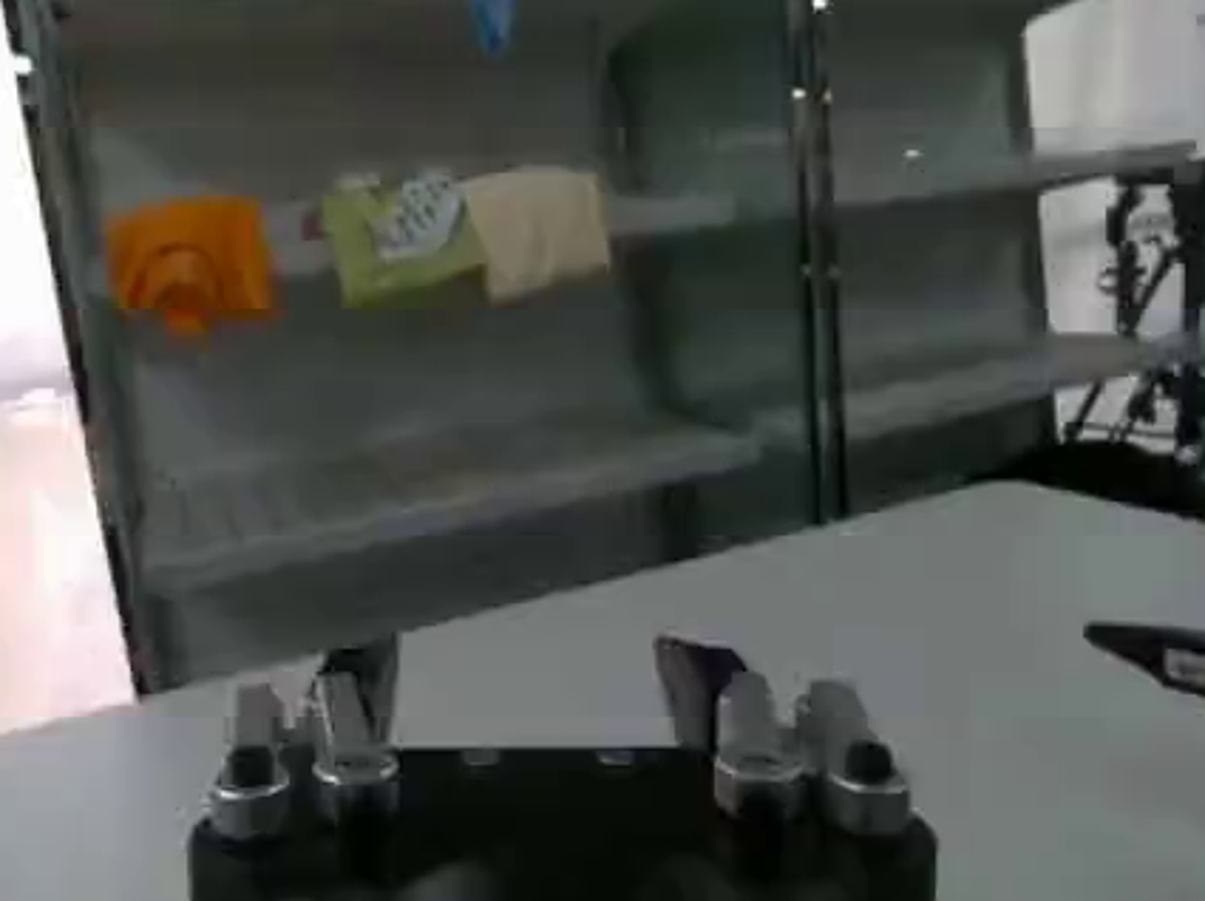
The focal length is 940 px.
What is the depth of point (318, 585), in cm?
157.1
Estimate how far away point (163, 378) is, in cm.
148.9
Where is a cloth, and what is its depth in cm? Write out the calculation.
Location: (191, 270)
Edge pixels: (113, 283), (268, 250)
Size in pixels = √((268 − 113)² + (283 − 250)²) = 158 px
Real size ≈ 18.6 cm
Depth = focal length × real size ÷ size in pixels = 940 × 18.6 ÷ 158 = 110.7 cm
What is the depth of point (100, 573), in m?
1.693
